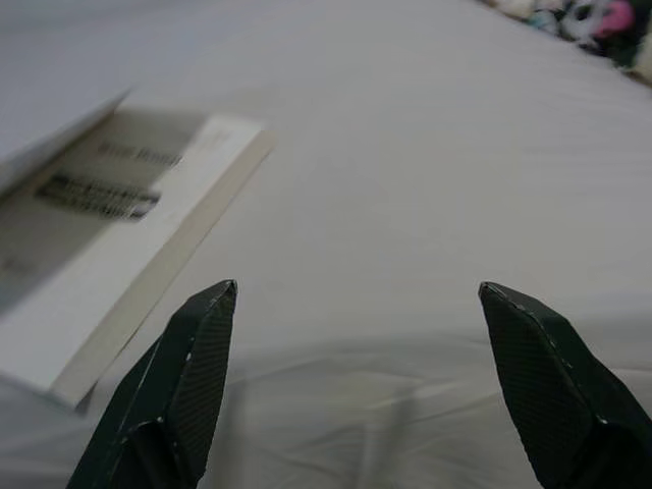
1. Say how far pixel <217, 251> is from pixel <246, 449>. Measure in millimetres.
approx. 103 millimetres
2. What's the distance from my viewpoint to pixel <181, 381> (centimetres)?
approx. 7.1 centimetres
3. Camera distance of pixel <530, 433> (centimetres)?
approx. 8.4 centimetres
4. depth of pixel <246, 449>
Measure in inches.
approx. 7.5 inches
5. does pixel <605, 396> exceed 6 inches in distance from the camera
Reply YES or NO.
NO
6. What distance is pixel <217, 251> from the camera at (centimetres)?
approx. 23.4 centimetres
